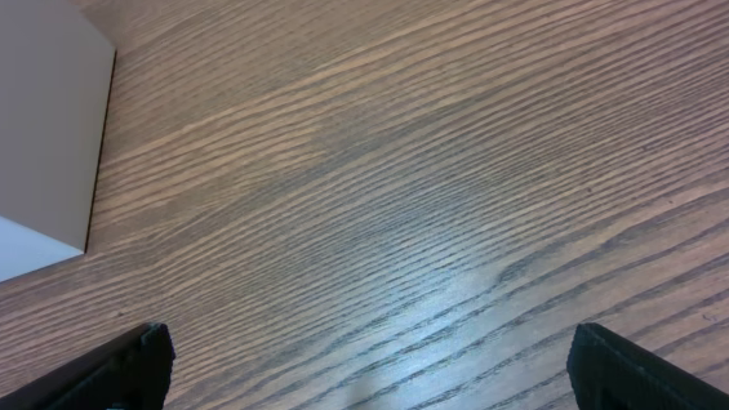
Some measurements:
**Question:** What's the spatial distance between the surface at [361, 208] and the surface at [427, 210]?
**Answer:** about 3.3 cm

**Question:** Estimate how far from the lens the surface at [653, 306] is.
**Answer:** about 16.2 cm

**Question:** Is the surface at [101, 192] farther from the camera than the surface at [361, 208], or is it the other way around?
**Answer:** the surface at [101, 192]

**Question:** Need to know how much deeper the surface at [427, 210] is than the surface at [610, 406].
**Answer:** about 12.1 cm

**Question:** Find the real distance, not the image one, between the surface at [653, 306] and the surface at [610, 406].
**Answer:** about 10.2 cm

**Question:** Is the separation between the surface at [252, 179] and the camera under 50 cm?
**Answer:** yes

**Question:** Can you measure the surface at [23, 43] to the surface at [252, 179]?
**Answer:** about 16.2 cm

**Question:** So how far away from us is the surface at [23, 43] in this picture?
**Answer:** about 24.4 cm

